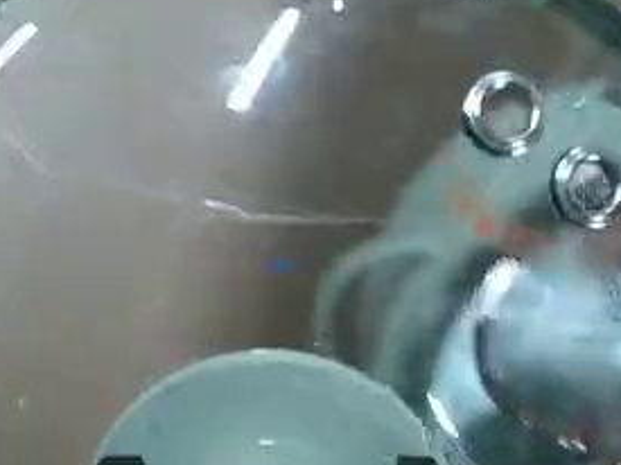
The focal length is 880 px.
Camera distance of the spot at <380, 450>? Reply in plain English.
14.8 centimeters from the camera.
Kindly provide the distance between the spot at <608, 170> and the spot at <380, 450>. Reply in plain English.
Around 10.3 centimeters.
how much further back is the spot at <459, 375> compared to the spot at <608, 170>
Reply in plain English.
Roughly 3.6 centimeters.
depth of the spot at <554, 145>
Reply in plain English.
That's 21.9 centimeters.
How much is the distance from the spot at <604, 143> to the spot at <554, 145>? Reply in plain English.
About 1.3 centimeters, straight-line.
